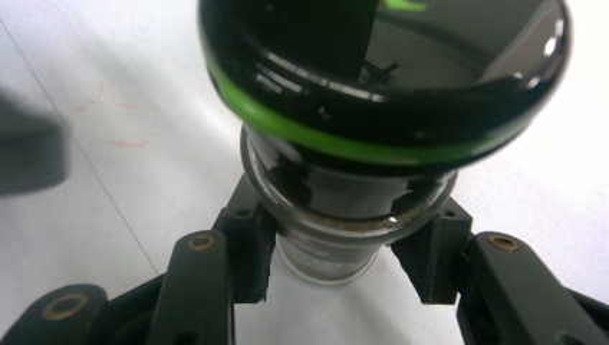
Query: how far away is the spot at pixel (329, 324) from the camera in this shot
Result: 116 millimeters
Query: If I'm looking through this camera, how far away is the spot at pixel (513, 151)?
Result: 147 millimeters
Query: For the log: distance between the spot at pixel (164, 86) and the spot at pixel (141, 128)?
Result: 28 millimeters
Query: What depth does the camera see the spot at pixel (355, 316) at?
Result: 117 millimeters
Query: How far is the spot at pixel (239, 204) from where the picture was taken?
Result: 75 millimeters
